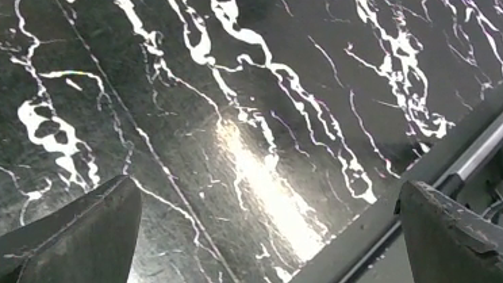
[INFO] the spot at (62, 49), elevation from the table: 0 in
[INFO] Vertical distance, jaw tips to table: 9 in
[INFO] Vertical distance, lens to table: 14 in
